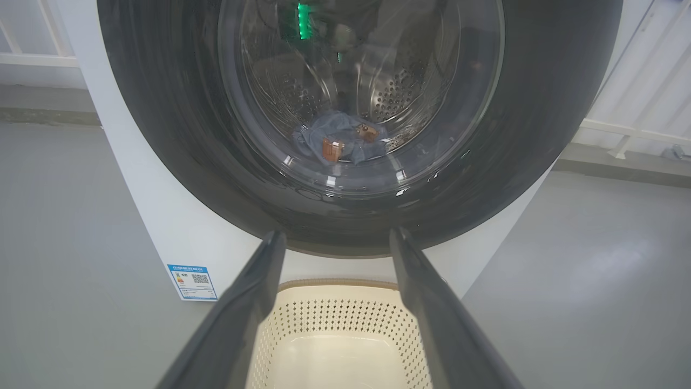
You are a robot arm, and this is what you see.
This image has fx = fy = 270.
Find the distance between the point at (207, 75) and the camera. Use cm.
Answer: It's about 24.9 centimetres away.
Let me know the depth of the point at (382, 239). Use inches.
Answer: The point at (382, 239) sits about 14.0 inches away.
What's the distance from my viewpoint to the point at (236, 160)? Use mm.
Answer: Its depth is about 289 millimetres.
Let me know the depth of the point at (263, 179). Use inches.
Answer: It's roughly 12.1 inches from the lens.
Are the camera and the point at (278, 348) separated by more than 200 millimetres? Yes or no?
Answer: yes
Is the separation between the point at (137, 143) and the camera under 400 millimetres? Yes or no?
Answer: yes
